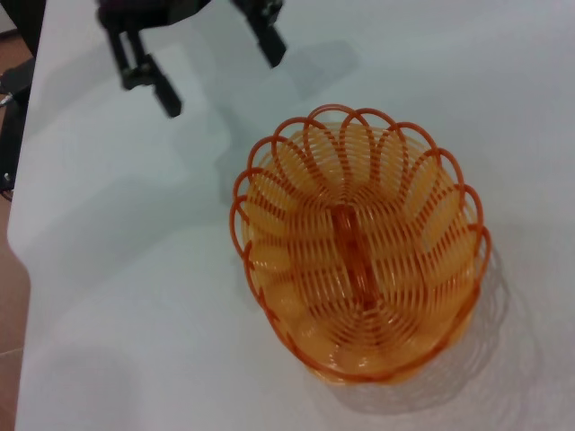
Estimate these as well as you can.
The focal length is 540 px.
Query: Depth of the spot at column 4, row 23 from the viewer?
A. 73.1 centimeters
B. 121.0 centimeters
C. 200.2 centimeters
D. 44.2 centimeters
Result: C. 200.2 centimeters
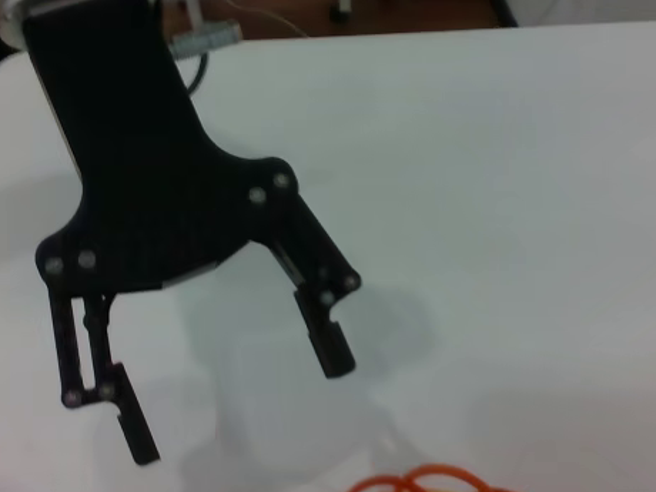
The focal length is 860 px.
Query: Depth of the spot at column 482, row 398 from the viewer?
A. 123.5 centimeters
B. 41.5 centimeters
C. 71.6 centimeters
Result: B. 41.5 centimeters
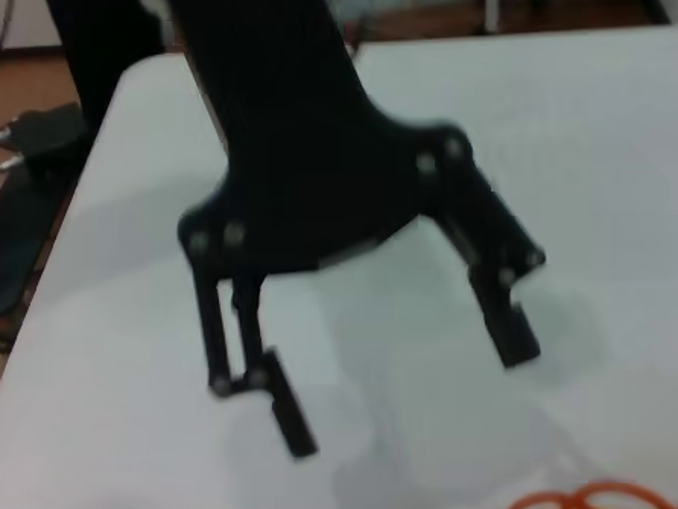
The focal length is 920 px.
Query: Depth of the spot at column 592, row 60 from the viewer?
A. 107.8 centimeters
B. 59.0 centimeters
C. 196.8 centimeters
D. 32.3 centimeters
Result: B. 59.0 centimeters
